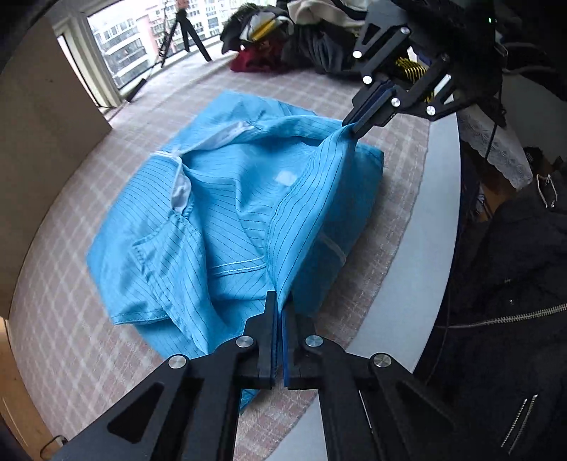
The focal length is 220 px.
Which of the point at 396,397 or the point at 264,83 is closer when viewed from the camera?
the point at 396,397

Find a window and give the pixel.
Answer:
(149,32)

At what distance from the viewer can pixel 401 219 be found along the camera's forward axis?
21.7cm

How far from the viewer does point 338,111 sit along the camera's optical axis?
0.285m

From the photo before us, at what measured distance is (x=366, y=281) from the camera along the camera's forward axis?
192mm

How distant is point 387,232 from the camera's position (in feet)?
0.693

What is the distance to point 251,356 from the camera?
7.2cm

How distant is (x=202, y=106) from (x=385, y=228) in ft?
1.071

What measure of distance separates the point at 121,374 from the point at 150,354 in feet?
0.192

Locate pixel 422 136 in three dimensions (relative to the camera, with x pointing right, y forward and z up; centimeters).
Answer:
(23.1, 27.2, 16.8)

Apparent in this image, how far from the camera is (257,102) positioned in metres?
0.257

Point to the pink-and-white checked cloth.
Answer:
(88,319)

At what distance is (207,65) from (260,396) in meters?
0.607

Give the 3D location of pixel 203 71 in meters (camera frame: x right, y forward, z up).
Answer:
(-0.173, 0.358, 0.372)

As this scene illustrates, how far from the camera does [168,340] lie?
0.495 ft

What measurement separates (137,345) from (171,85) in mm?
489

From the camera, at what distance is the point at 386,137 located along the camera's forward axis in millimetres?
265

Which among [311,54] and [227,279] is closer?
[227,279]

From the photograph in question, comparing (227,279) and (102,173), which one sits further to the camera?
(102,173)
